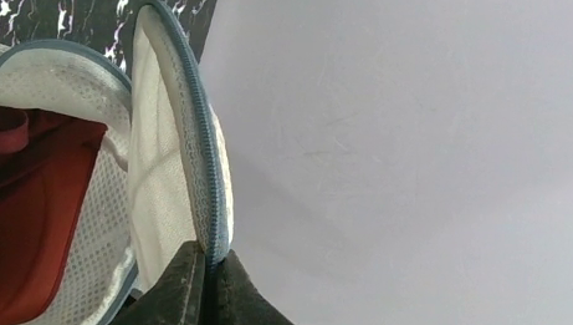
Camera-to-point (536, 194) range, in m? Tell me briefly.
Depth: 0.721 m.
What distance is there between point (564, 132) and point (61, 280), in m? Tell me briefly.
Best guess: 0.630 m.
checking depth order, point (444, 184) or point (18, 211) nearer the camera? Tell me briefly.
point (18, 211)
Is point (61, 280) further away from the camera than point (564, 132)?
no
Please tell me the depth of point (296, 0) as seen from the camera. I need it in m. Tell me briefly.
Depth: 0.727 m.
Please give distance of point (444, 184) from point (296, 0). I need it in m. Tell me briefly.
Straight line: 0.312 m.
Would point (369, 255) be more than 2 m from the camera in this shot?
no
Roughly how far is point (18, 211) from point (369, 255) in the actual scene, in m? Tell me briefly.
About 0.574 m apart.
